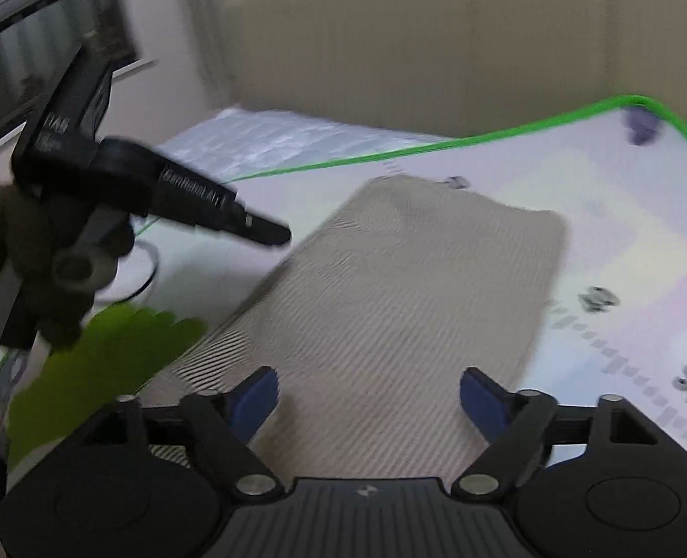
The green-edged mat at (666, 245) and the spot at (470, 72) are 312 millimeters apart.
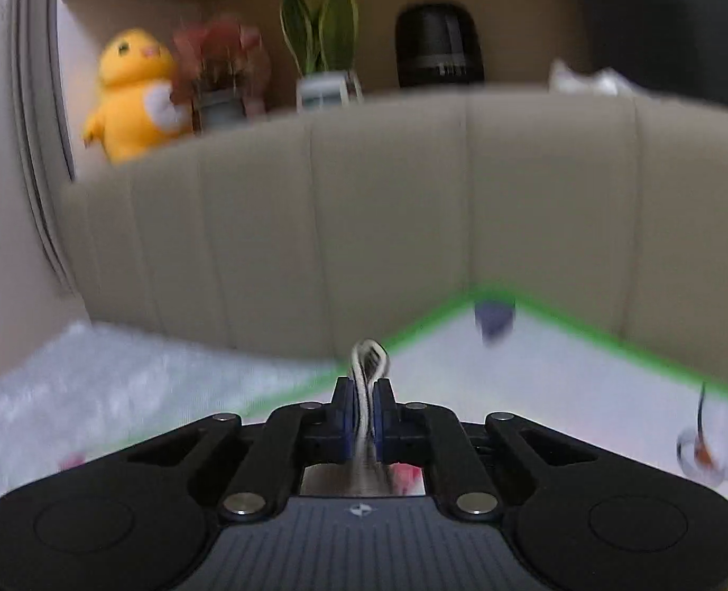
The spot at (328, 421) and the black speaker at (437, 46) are 727 millimeters apart.
